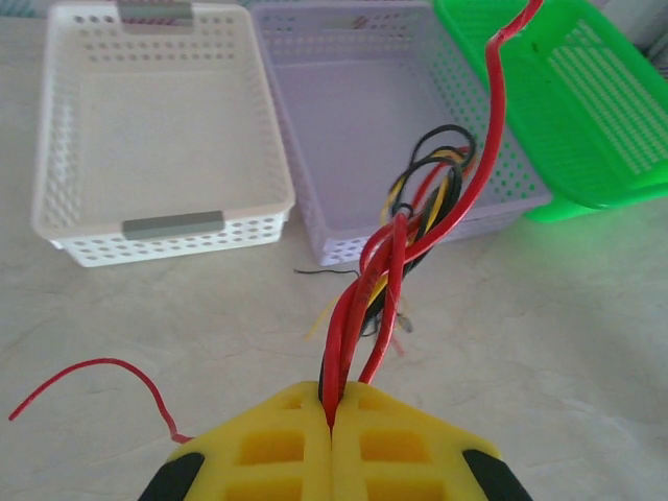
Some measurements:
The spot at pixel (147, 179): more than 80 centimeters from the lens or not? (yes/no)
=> no
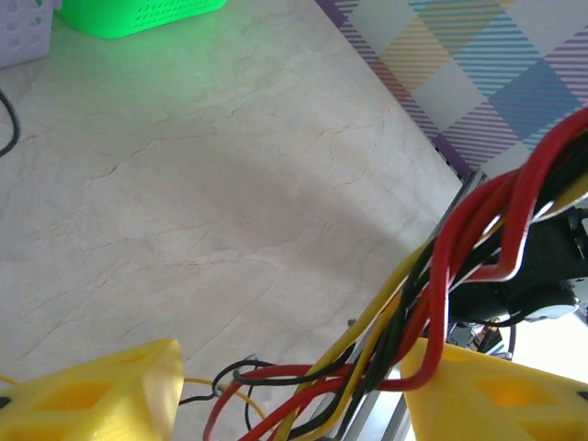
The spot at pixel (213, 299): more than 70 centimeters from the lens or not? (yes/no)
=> no
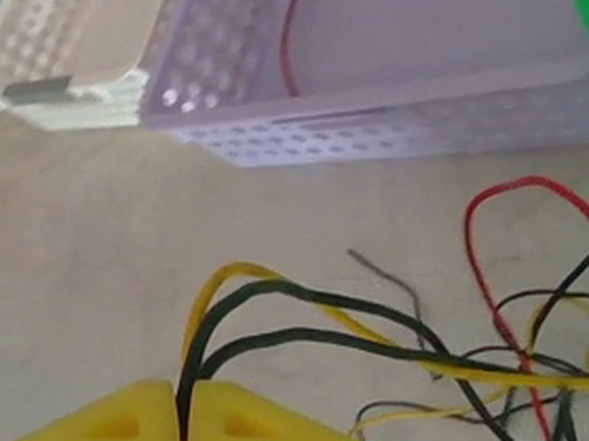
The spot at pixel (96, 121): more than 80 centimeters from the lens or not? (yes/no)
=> no
